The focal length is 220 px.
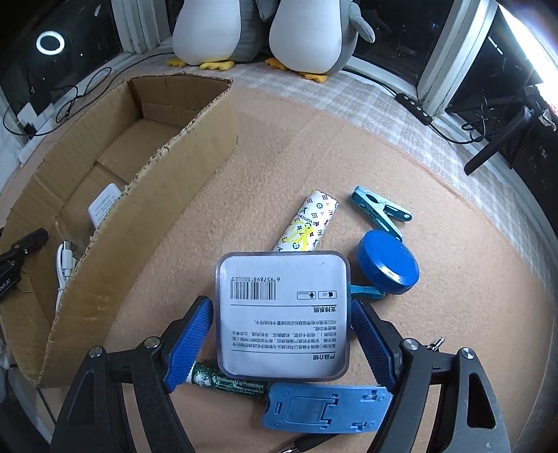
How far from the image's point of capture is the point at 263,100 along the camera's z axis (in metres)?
0.226

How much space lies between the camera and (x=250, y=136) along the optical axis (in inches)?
7.70

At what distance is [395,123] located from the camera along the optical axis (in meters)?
0.235

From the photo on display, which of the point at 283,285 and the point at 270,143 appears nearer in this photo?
the point at 283,285

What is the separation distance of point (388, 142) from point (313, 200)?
0.133 m

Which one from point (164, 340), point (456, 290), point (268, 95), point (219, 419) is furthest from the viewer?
point (268, 95)

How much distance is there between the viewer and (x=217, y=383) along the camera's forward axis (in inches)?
3.73

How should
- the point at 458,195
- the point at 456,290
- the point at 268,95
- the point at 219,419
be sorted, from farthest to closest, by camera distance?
the point at 268,95 → the point at 458,195 → the point at 456,290 → the point at 219,419

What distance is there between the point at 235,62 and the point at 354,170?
0.289 metres

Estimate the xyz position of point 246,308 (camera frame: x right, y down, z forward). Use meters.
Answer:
(-0.016, 0.041, 0.102)

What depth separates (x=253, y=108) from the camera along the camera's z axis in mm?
217

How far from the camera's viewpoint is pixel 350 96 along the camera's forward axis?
0.252 metres

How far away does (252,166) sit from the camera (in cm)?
17.9

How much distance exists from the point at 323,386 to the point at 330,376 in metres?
0.012

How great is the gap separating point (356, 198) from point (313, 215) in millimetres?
43

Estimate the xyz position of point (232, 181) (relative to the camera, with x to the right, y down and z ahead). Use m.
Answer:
(-0.038, -0.037, 0.171)

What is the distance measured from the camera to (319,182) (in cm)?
17.5

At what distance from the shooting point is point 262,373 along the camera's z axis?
91 millimetres

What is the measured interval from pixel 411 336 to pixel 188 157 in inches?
7.80

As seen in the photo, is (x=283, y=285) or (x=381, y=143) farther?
(x=381, y=143)

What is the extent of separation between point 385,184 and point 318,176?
0.212 feet

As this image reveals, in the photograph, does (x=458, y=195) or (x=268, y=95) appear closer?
(x=458, y=195)

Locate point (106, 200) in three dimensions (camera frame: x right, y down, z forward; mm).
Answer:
(-133, -23, 128)
